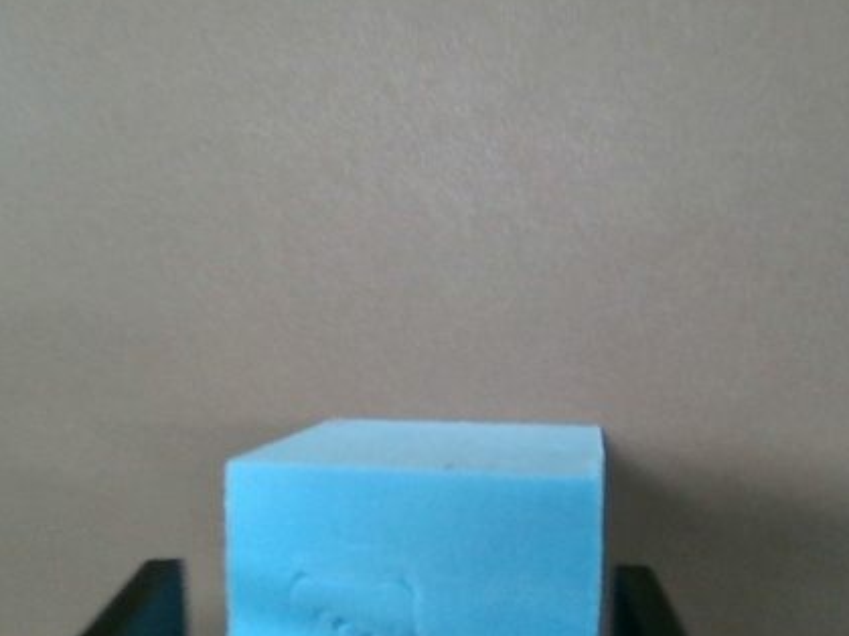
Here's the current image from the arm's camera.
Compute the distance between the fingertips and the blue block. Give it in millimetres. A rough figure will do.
About 46 mm

